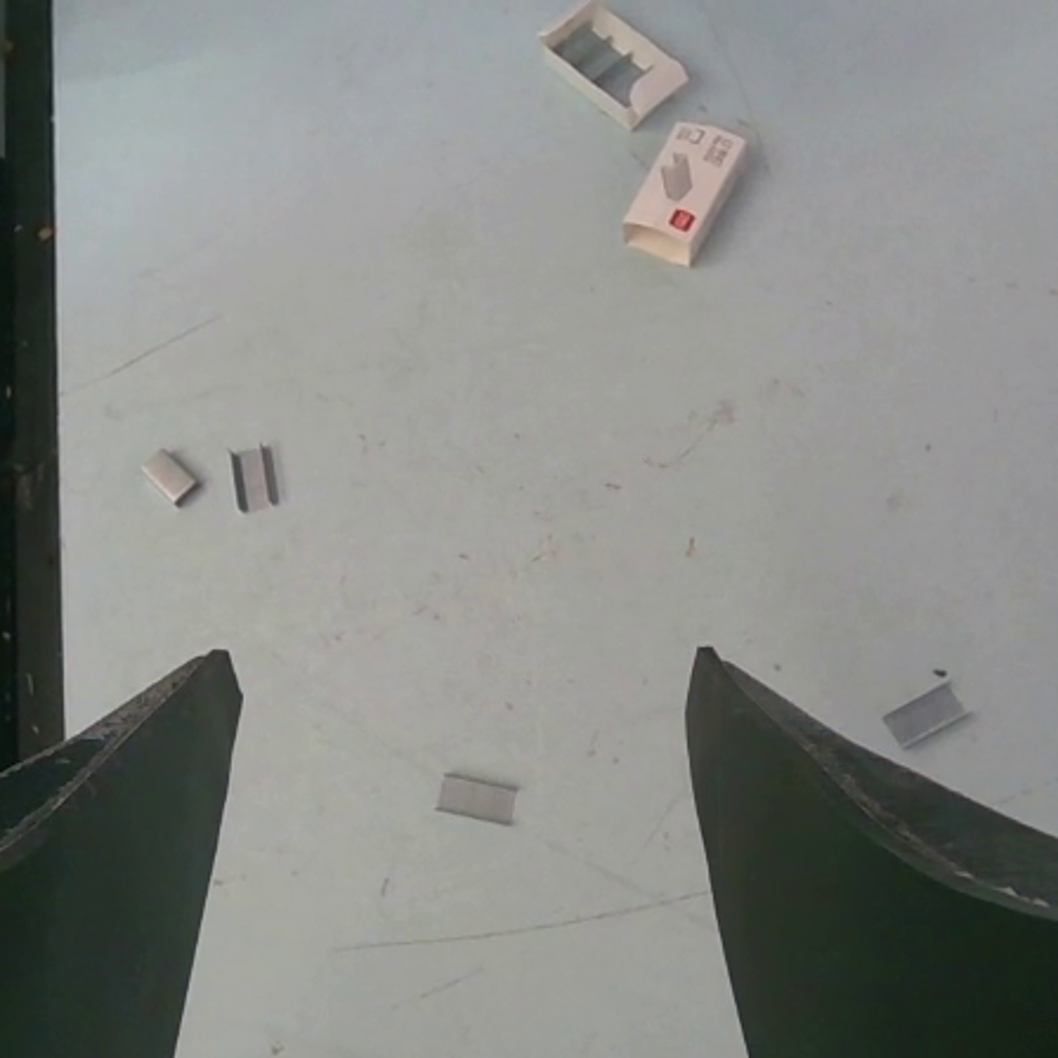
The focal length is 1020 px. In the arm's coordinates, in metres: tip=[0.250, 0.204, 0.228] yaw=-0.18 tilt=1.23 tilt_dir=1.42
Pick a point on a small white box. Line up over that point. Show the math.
Small white box: pixel (700, 159)
Going straight down, the gripper lands at: (519, 821)
Offset right in the image ~ 0.078 m
Offset up in the image ~ 0.256 m
Image right, in the arm's axes = (cos(yaw), sin(yaw)) = (cos(-0.18), sin(-0.18)) = (0.984, -0.179)
Image up, in the arm's axes = (-sin(yaw), cos(yaw)) = (0.179, 0.984)
Move = offset right * image right + offset up * image up = 0.078 * (0.984, -0.179) + 0.256 * (0.179, 0.984) = (0.123, 0.238) m
Goal = tip + move = (0.250, 0.204) + (0.123, 0.238) = (0.373, 0.442) m
Distance to move = sqrt(0.123**2 + 0.238**2) = 0.268 m
Lined up already (within 0.02 m)? 0.268 >= 0.02, so no
